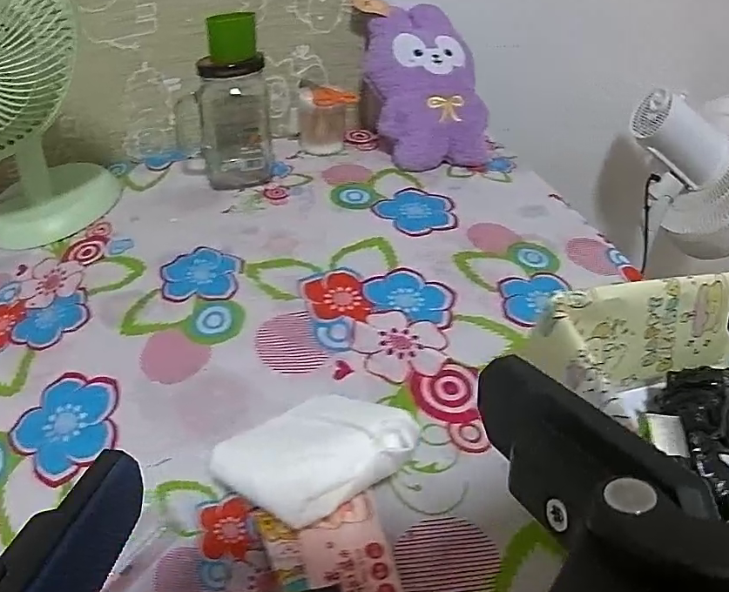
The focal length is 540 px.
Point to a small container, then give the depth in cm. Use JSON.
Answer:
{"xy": [325, 124], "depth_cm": 61.5}

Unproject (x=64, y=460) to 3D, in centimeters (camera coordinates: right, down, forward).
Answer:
(-18.9, 10.4, 28.9)

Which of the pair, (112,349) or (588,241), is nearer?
(112,349)

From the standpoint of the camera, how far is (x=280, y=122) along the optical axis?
680mm

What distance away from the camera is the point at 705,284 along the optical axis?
0.286 meters

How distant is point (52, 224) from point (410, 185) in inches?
15.24

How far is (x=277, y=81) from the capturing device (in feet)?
2.120

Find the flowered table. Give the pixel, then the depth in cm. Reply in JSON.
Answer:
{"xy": [207, 359], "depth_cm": 36.5}

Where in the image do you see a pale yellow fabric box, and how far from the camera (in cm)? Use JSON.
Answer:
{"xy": [634, 324], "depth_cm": 28.7}

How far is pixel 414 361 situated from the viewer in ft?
1.206

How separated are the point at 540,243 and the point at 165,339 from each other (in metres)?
0.346

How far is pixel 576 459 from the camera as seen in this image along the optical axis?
7.4cm

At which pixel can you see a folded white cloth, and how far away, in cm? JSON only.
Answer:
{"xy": [316, 463], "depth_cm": 23.4}

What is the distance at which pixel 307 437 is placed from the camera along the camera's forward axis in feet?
0.819

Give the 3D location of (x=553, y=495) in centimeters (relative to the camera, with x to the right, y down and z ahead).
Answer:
(3.0, 3.1, 7.6)

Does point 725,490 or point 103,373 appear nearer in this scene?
point 725,490

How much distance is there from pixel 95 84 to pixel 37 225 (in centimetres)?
21.2

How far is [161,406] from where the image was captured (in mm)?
329

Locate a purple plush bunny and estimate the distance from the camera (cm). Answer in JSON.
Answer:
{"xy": [434, 89], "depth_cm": 57.9}

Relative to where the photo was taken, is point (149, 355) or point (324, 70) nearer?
point (149, 355)

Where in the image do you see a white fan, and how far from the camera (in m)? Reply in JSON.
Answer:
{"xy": [721, 167], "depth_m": 0.677}

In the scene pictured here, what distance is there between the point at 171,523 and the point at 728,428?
333mm

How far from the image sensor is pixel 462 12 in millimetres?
650
